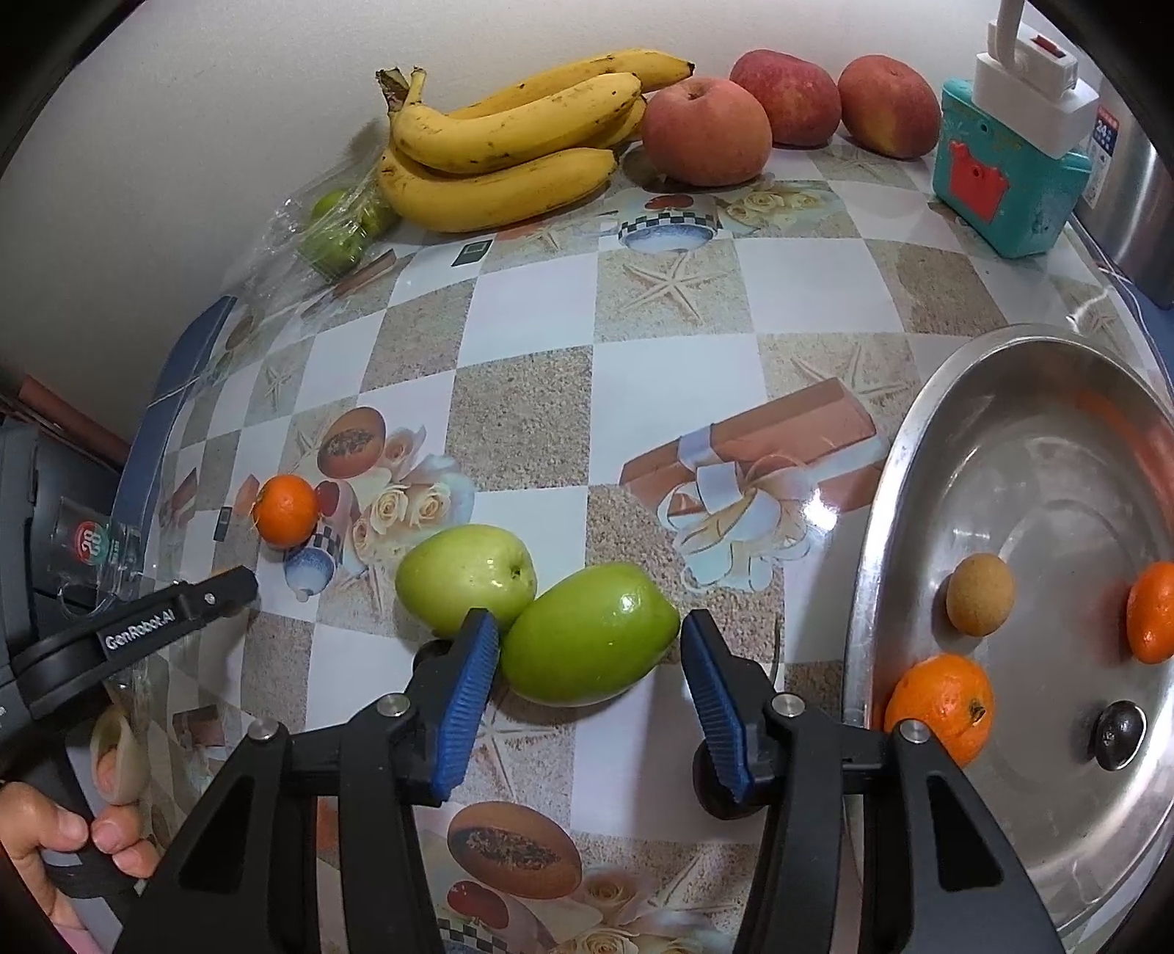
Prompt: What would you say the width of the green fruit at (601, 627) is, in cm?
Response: 3.5 cm.

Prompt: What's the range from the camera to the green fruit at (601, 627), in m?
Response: 0.114 m.

